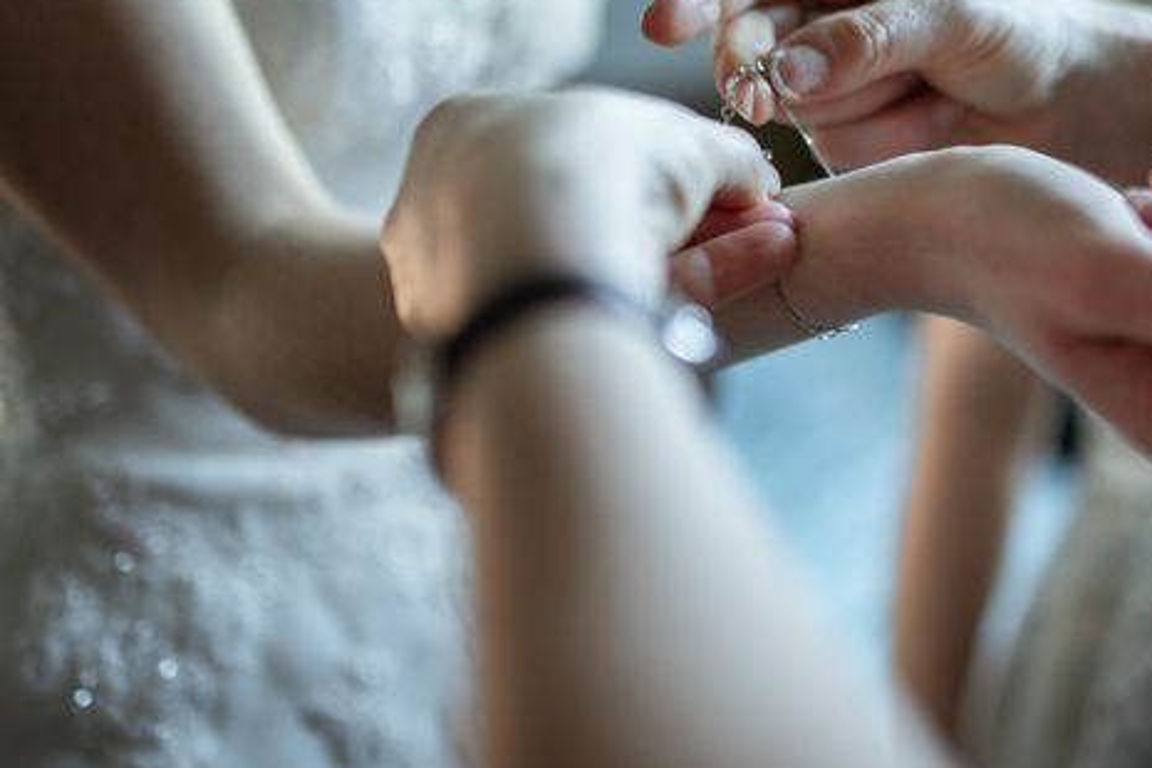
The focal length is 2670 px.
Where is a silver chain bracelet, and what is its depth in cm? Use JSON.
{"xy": [816, 157], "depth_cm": 74.9}
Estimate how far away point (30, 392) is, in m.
0.844
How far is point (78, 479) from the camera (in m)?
0.836
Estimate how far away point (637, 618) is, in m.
0.512
